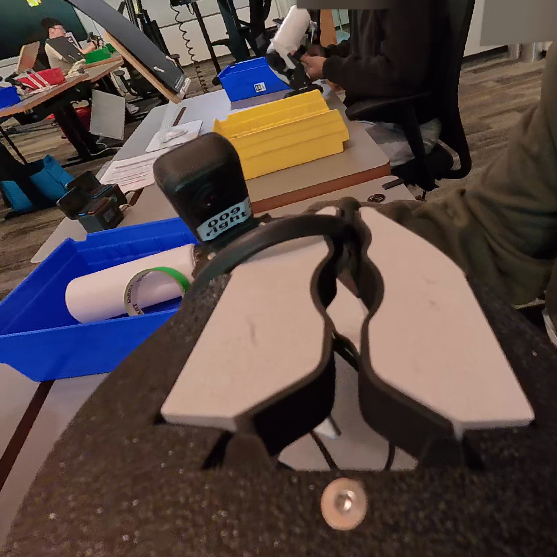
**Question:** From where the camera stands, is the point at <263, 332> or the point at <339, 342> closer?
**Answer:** The point at <263, 332>

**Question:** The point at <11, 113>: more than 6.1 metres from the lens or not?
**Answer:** No

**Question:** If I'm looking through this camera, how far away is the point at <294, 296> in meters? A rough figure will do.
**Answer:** 0.09 metres

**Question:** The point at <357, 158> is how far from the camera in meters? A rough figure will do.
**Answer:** 0.80 metres

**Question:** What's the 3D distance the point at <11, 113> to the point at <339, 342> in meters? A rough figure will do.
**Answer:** 3.30 metres

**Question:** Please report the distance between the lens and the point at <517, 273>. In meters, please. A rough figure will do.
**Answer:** 0.36 metres

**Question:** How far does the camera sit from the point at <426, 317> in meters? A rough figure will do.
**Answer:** 0.08 metres

